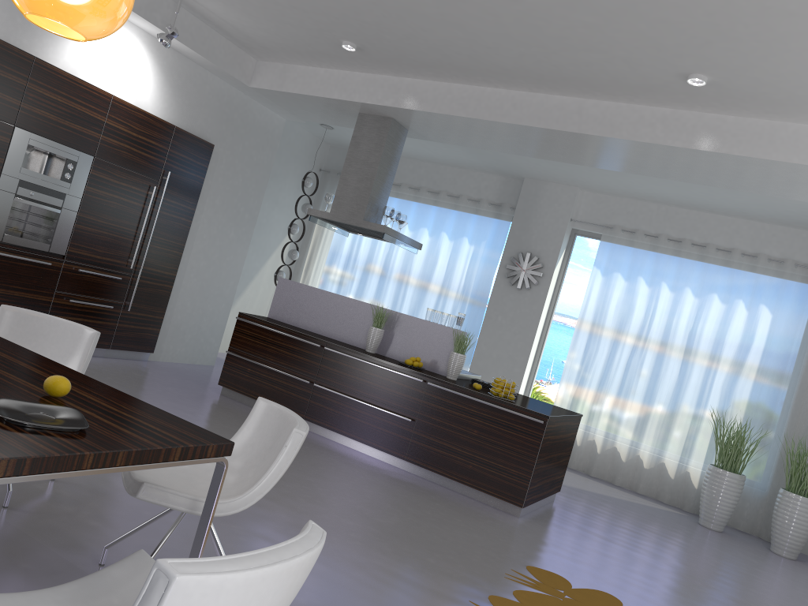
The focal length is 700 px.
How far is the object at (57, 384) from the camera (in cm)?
218.3
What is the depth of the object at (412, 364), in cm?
641.9
